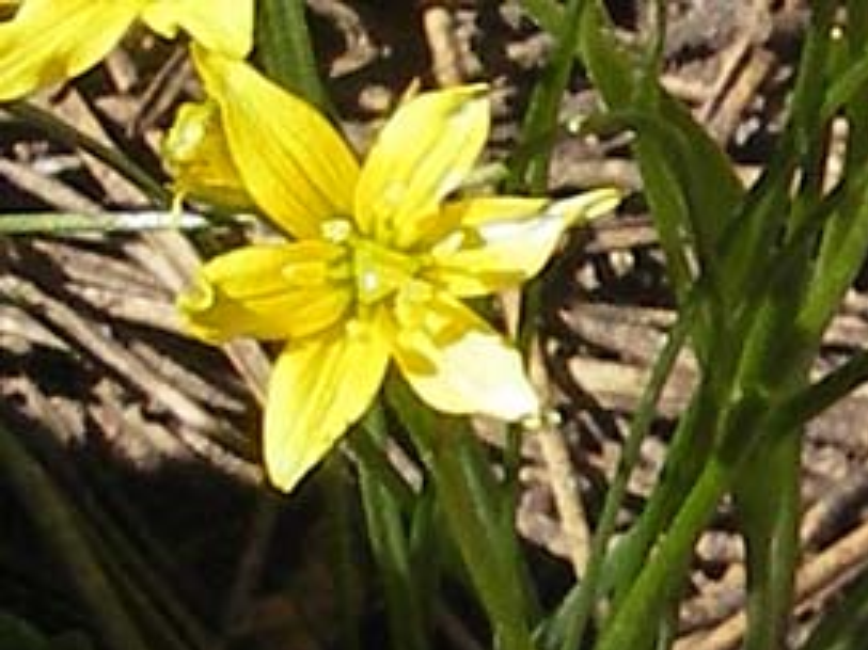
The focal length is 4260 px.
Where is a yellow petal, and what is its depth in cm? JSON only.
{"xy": [504, 238], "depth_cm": 23.2}
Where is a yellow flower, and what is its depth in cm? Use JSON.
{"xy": [369, 260], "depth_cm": 23.4}
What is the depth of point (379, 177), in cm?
23.7
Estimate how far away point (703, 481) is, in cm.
26.0
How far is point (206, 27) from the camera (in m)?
0.233
